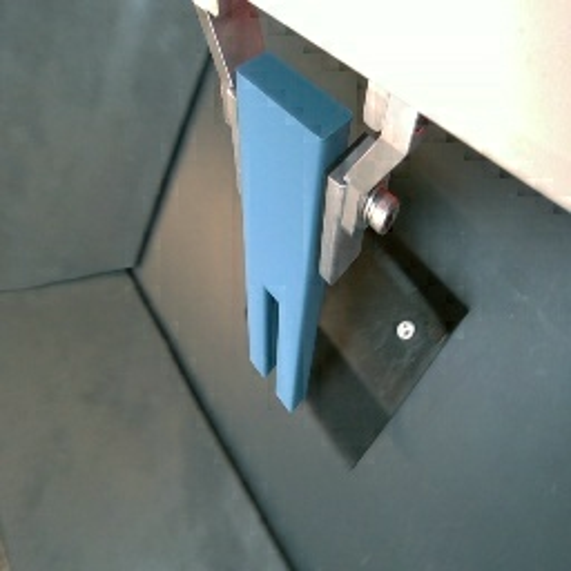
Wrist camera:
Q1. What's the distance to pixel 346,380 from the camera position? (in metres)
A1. About 0.259 m.

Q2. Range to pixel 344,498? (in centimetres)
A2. Pixel 344,498 sits about 28.0 cm away.

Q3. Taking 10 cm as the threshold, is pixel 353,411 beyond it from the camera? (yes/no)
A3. Yes

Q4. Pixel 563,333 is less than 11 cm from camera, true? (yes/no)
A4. No

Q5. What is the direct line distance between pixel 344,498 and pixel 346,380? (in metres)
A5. About 0.079 m apart.

